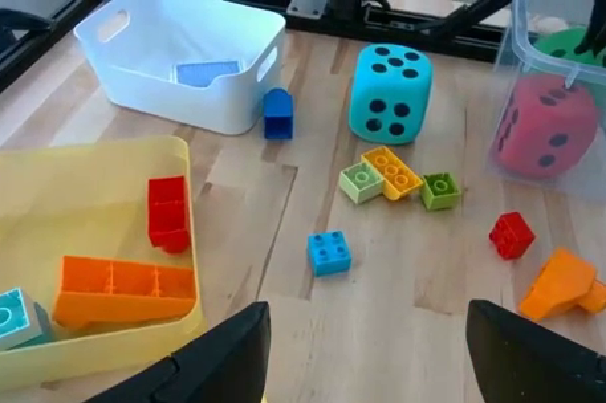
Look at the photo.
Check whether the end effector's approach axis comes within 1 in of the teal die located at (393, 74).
no
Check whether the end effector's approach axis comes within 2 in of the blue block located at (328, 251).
no
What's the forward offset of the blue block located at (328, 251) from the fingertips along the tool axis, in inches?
10.0 in in the pointing direction.
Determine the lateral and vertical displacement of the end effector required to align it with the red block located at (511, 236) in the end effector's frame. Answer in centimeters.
The alignment correction needed for the red block located at (511, 236) in the tool frame is 15.2 cm to the right and 7.4 cm down.
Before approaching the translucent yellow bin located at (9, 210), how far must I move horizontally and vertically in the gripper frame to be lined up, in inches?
You'd move 12.2 in to the left and 2.0 in down.
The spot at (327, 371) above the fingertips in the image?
No.
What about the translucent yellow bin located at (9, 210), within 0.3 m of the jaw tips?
no
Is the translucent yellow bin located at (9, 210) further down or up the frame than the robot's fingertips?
In the frame, the translucent yellow bin located at (9, 210) appears further up.
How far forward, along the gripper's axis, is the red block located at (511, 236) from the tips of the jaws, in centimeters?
Approximately 27.5 cm.
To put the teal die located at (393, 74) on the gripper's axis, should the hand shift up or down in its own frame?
In the tool frame, the vertical direction toward the teal die located at (393, 74) is up.
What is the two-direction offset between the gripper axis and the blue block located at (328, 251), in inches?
To line the gripper up with the blue block located at (328, 251) in its own frame, it should move 0.6 in to the left and 3.1 in down.
